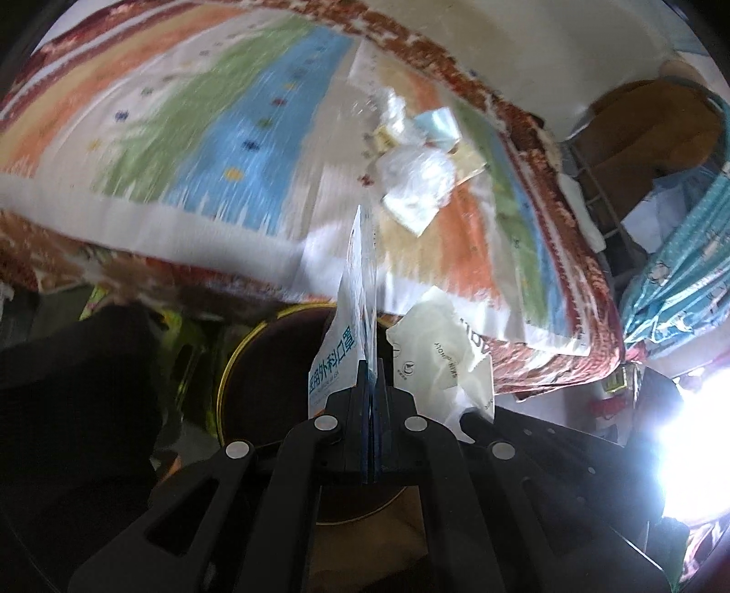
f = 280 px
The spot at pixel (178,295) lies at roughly 264 mm from the camera.
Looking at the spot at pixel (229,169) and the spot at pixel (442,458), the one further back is the spot at pixel (229,169).
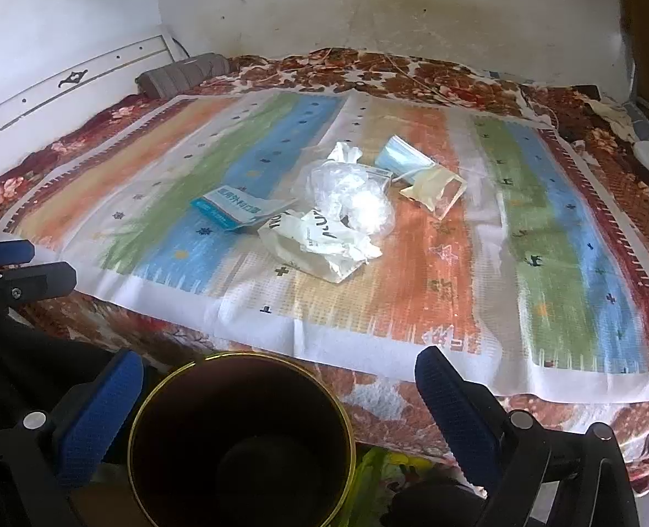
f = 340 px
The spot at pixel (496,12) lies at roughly 874 mm from the camera.
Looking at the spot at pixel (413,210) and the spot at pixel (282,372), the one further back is the spot at pixel (413,210).
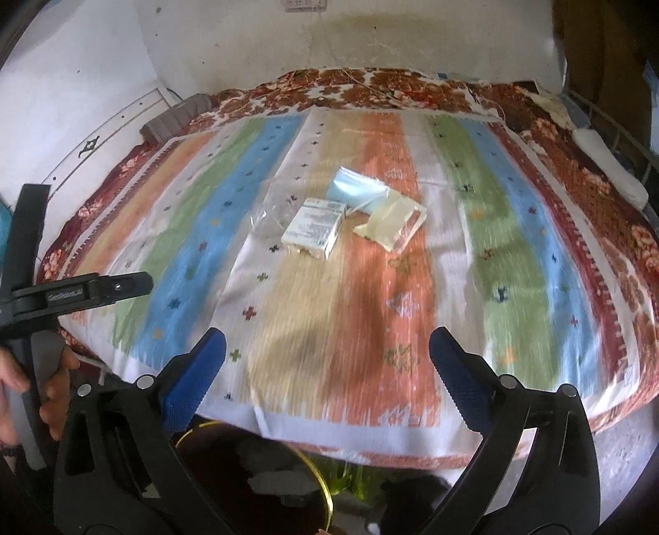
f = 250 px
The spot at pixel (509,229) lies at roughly 347 mm from the camera.
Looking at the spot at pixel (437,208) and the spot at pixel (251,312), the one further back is the spot at pixel (437,208).
